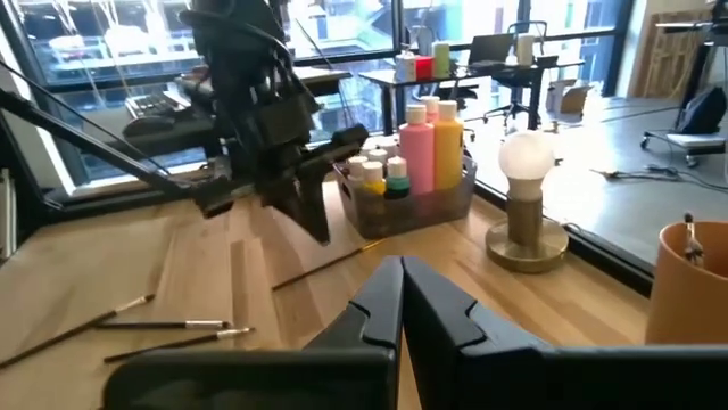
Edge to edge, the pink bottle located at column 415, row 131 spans 4.7 centimetres.
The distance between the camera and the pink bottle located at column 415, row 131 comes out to 51.1 centimetres.
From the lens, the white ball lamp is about 44.0 centimetres away.
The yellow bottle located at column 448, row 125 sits 52.0 centimetres from the camera.
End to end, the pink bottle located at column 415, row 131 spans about 12.5 centimetres.
